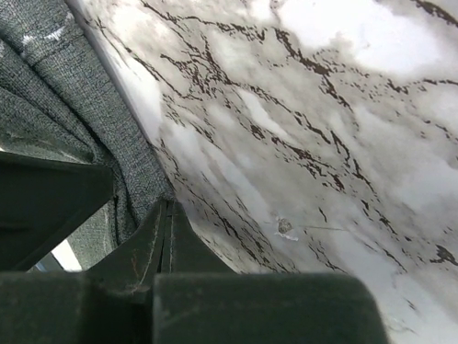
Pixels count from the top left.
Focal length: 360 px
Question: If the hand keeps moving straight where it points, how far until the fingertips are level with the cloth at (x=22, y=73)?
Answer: Approx. 0.031 m.

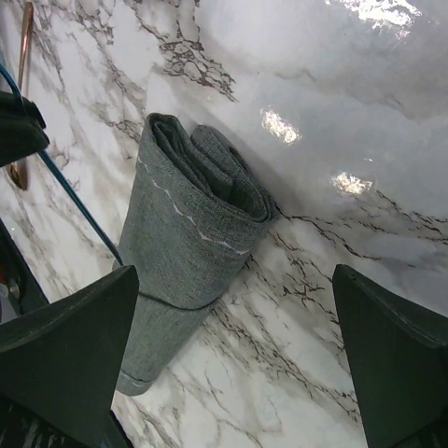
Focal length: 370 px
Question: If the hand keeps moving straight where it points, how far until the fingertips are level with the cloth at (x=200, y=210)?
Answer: Approx. 0.039 m.

